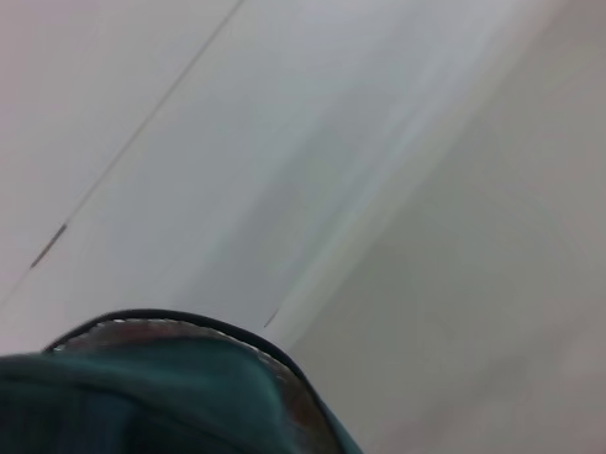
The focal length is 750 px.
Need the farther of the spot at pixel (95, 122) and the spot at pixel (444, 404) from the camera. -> The farther one is the spot at pixel (444, 404).
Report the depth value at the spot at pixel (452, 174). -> Maybe 1.50 meters.
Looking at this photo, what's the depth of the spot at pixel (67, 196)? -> Approximately 0.58 meters.
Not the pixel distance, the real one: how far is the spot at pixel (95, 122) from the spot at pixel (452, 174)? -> Close to 1.05 meters.
